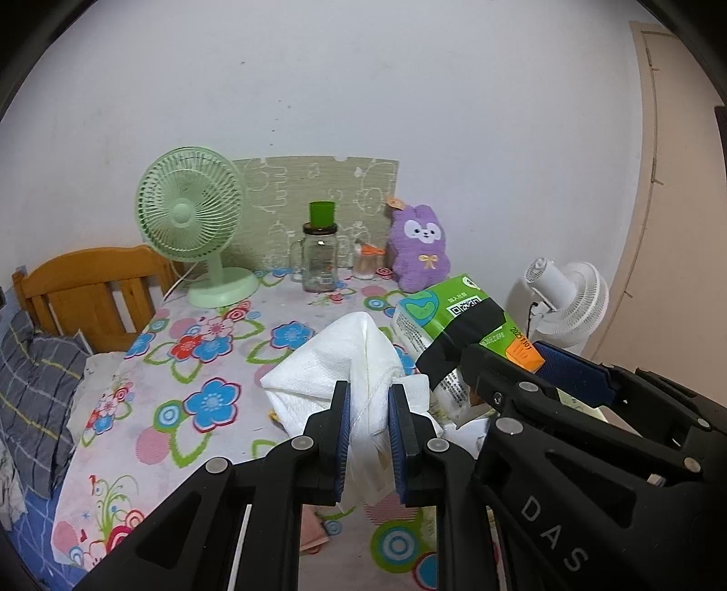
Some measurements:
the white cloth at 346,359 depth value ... 0.127 metres
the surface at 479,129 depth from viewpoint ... 0.569 metres
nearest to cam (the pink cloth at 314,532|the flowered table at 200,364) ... the pink cloth
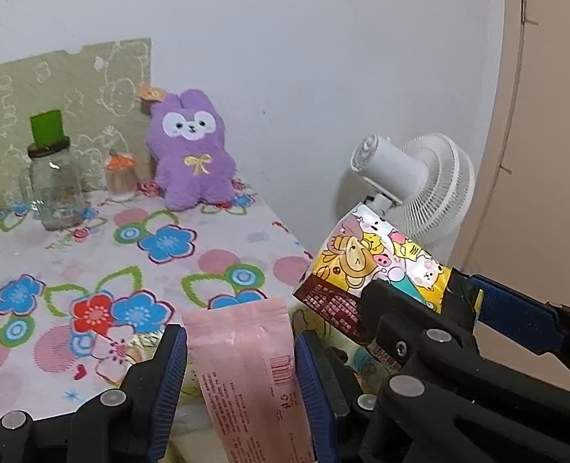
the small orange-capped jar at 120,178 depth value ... 0.529 metres
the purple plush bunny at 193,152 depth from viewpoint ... 0.525 metres
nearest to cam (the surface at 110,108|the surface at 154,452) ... the surface at 154,452
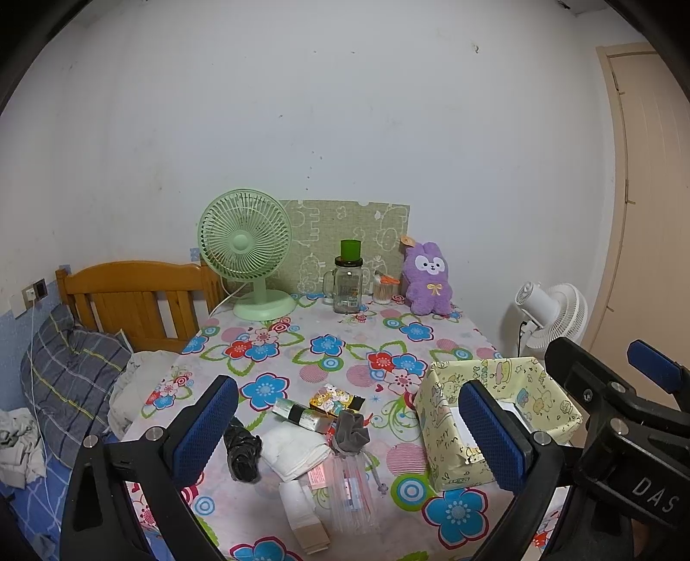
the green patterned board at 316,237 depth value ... 0.764 metres
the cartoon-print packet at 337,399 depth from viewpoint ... 0.386 metres
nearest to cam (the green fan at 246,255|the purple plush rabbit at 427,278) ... the green fan
